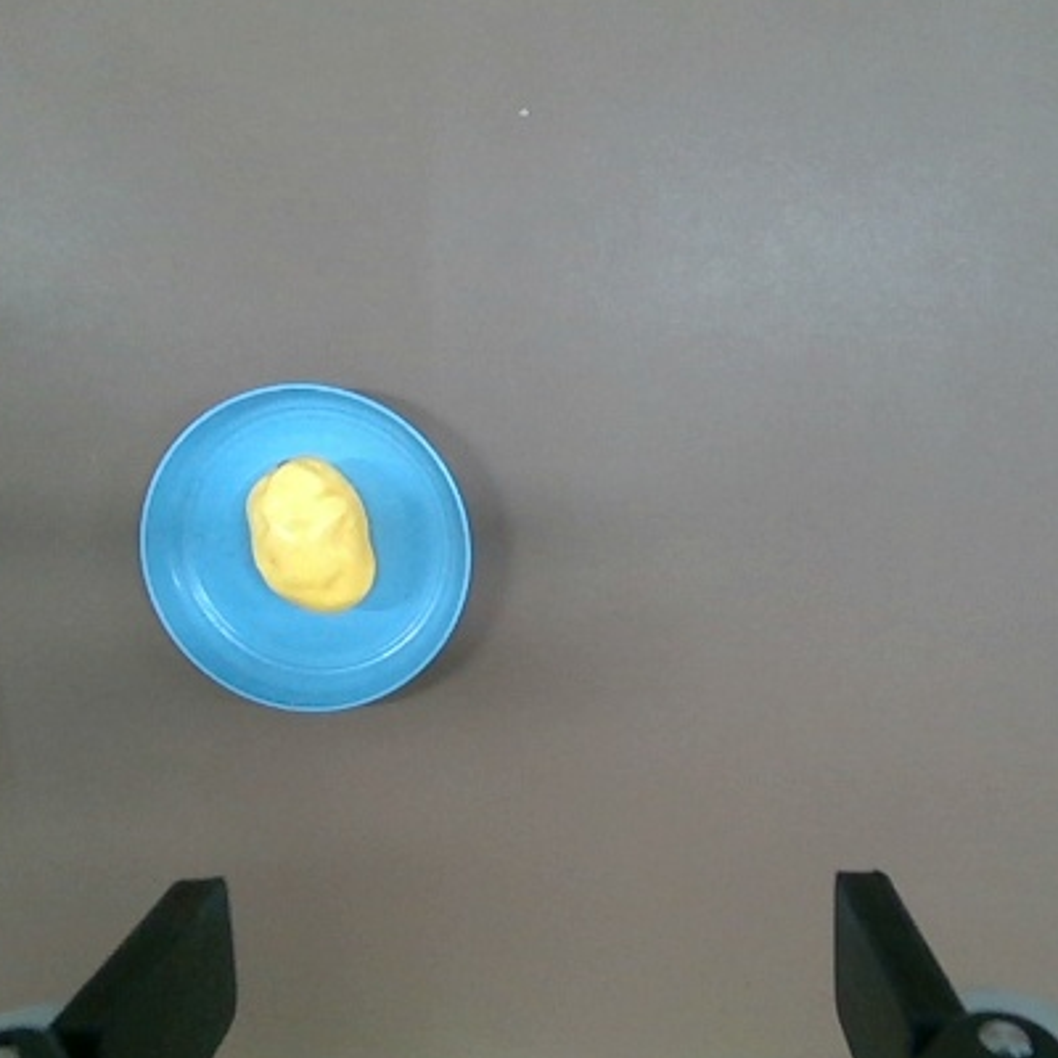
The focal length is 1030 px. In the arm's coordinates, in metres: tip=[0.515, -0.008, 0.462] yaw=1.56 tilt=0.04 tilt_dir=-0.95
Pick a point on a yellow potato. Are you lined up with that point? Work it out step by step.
Yellow potato: pixel (310, 527)
Going straight down, the gripper lands at: (601, 511)
Offset right in the image ≈ -0.161 m
Offset up in the image ≈ -0.001 m
Image right, in the arm's axes = (cos(yaw), sin(yaw)) = (cos(1.56), sin(1.56)) = (0.011, 1.000)
Image up, in the arm's axes = (-sin(yaw), cos(yaw)) = (-1.000, 0.011)
Move = offset right × image right + offset up × image up = -0.161 × (0.011, 1.000) + (-0.001) × (-1.000, 0.011) = (-0.001, -0.161) m
Target = tip + move = (0.515, -0.008) + (-0.001, -0.161) = (0.514, -0.169) m
Distance to move = √((-0.001)² + (-0.161)²) = 0.161 m
Lined up (within 0.02 m)? 0.161 ≥ 0.02, so no
